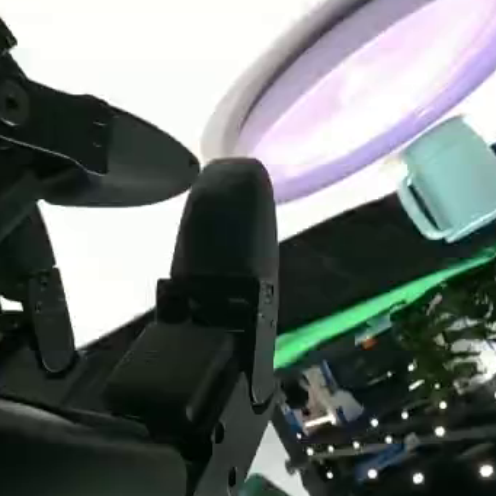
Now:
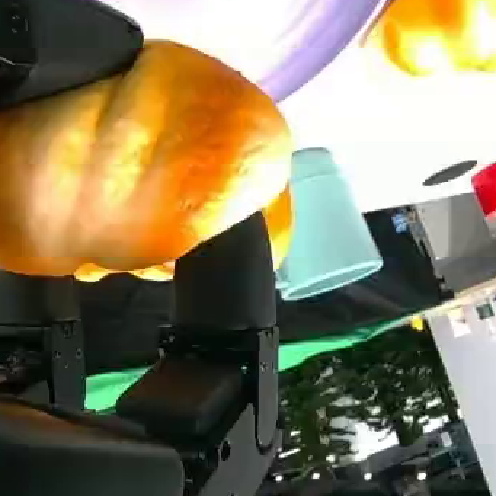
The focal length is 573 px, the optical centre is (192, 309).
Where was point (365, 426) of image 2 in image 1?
[488, 344]
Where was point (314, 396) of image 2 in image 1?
[429, 325]
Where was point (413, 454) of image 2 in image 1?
out of view
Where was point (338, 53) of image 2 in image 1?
[493, 70]
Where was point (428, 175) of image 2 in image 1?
out of view
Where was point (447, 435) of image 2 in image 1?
out of view
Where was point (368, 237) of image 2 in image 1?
out of view
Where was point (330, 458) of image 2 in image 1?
[457, 384]
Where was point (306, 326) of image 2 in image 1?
[433, 259]
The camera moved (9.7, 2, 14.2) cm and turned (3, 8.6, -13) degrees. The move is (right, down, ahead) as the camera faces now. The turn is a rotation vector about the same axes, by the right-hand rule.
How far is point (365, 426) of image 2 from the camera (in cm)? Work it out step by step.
In image 1: (488, 344)
Lens distortion: small
Corrected for the turn = (488, 344) rotated by (-3, -8.6, 13) degrees = (371, 424)
Disparity in x = 371 - 365 = 6 px, too small to triangulate
Depth ≈ 413.0 cm
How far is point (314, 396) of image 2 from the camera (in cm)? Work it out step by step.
In image 1: (429, 325)
Lens distortion: small
Corrected for the turn = (429, 325) rotated by (-3, -8.6, 13) degrees = (323, 395)
Disparity in x = 323 - 314 = 9 px, too small to triangulate
Depth ≈ 410.4 cm
